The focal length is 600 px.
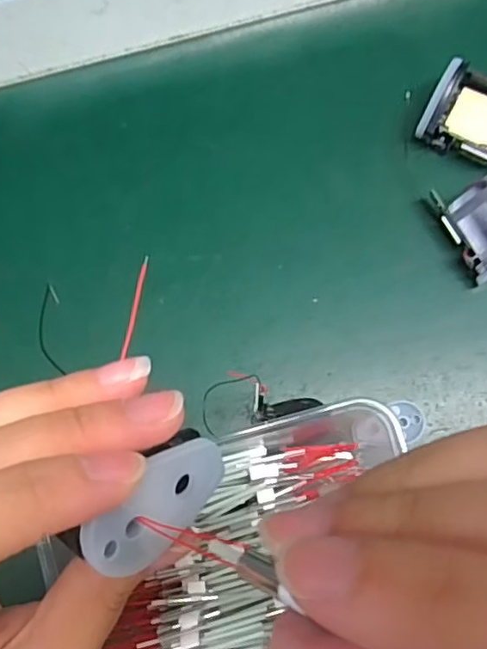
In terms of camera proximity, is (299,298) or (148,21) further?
(148,21)

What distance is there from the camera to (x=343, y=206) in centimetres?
33.1

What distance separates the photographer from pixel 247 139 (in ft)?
1.131

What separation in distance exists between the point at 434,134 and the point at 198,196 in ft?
0.395

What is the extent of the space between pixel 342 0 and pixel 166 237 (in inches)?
5.84

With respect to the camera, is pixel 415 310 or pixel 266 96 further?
pixel 266 96

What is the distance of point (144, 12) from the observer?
14.27 inches

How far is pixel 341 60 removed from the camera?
0.347 meters

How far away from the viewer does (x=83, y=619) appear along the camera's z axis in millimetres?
124

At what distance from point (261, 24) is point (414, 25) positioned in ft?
0.252

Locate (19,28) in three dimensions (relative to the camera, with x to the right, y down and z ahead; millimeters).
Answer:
(-123, -153, 362)

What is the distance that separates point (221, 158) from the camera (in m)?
0.345

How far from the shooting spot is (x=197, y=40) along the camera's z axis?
1.168 feet

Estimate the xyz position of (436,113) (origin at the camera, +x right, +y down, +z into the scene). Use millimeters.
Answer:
(91, -95, 324)

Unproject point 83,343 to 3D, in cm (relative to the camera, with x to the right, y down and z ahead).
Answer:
(-8.8, 1.3, 32.7)

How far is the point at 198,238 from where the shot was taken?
0.336 meters

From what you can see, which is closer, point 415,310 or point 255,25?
point 415,310

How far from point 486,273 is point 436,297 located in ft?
0.080

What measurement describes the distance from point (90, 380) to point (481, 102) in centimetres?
27.8

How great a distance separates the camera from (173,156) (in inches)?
13.68

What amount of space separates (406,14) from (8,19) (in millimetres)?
211
